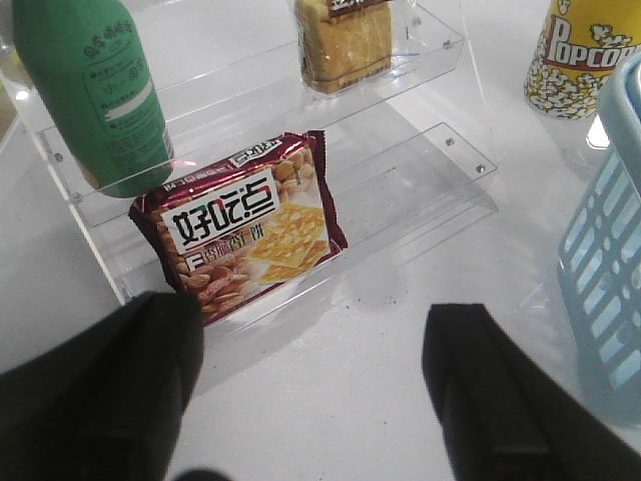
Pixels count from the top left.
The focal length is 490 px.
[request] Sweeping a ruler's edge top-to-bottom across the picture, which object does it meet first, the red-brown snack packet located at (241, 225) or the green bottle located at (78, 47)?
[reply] The green bottle
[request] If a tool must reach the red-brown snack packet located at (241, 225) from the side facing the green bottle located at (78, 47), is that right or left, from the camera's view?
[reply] Left
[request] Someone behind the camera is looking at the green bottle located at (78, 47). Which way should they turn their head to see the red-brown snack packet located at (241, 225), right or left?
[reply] Right
